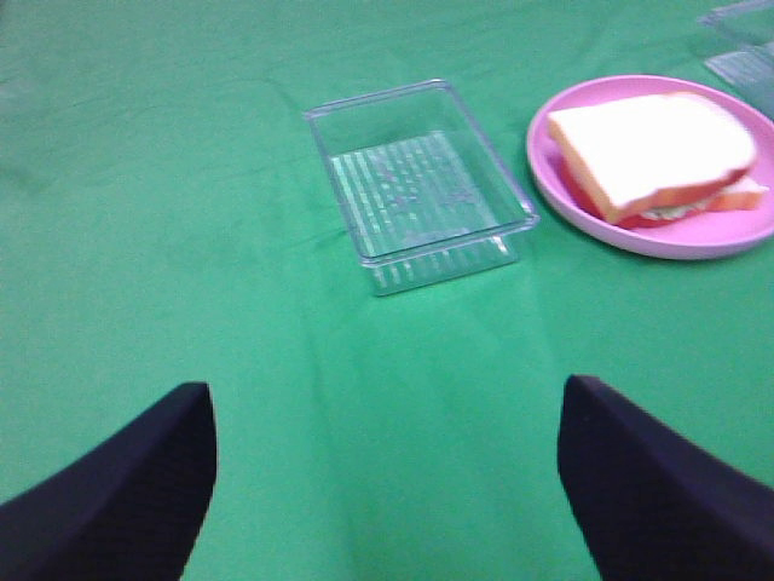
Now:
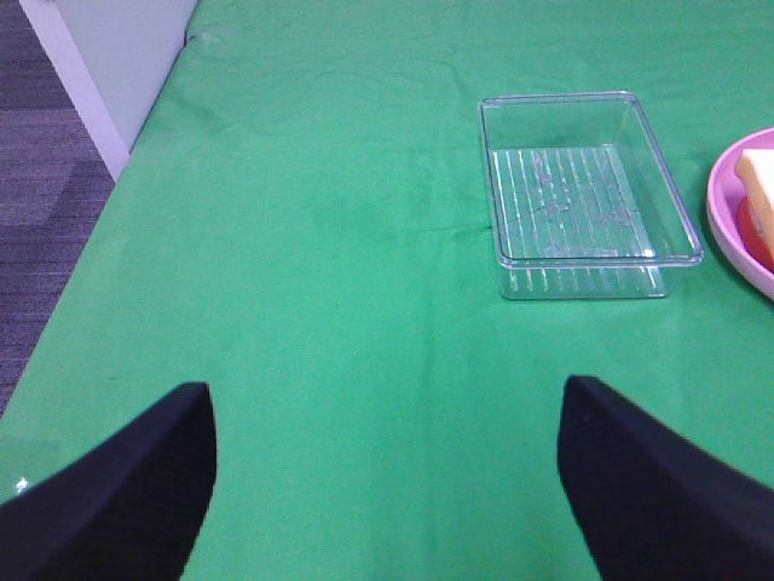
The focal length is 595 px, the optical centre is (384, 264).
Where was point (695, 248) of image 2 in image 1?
[530, 212]
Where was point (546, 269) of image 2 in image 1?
[407, 260]
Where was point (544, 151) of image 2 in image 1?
[380, 148]
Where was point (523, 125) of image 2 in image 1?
[355, 127]
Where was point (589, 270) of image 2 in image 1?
[446, 252]
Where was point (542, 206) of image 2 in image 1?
[391, 201]
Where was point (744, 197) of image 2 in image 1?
[560, 156]
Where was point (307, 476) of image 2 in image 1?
[217, 527]
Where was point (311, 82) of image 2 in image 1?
[131, 122]
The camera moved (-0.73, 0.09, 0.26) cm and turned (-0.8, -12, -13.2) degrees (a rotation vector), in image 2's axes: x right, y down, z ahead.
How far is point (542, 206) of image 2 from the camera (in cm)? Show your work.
In image 1: (391, 201)
Lens distortion: small
Without the rotation = (391, 201) rotated by (0.8, 12, 13.2) degrees = (533, 209)
Parallax in x = 533 − 542 = -9 px, too small to triangulate
Depth ≈ 49.7 cm
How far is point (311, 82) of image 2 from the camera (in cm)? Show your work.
In image 1: (131, 122)
Lens distortion: small
Without the rotation = (131, 122) rotated by (0.8, 12, 13.2) degrees = (303, 84)
Parallax in x = 303 − 311 = -8 px, too small to triangulate
Depth ≈ 63.3 cm
